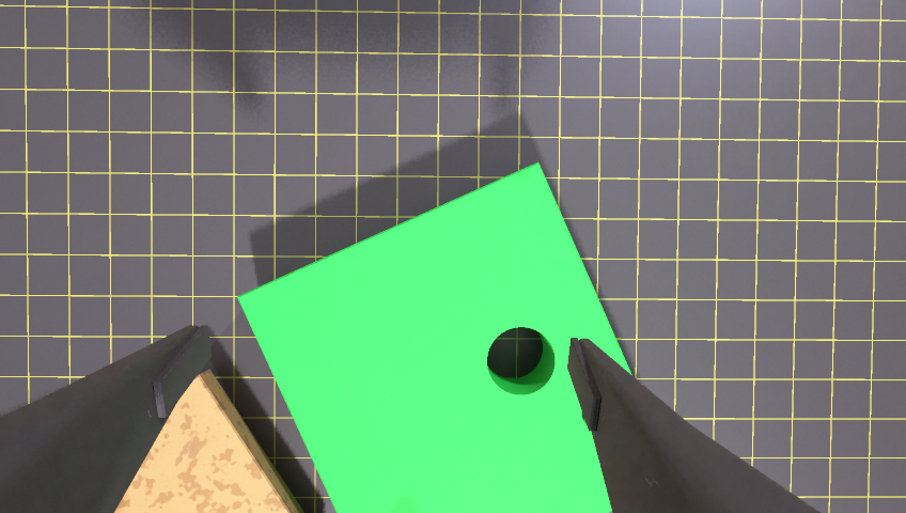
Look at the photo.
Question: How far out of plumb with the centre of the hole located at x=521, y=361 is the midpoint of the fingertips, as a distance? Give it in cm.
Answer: 3.5 cm

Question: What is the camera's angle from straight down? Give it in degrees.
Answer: 2°

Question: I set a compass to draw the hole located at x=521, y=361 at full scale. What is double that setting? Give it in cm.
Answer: 1.9 cm

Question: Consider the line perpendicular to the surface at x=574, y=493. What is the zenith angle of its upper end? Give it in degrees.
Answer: 0°

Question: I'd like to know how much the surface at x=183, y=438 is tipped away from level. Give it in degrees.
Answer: 10°

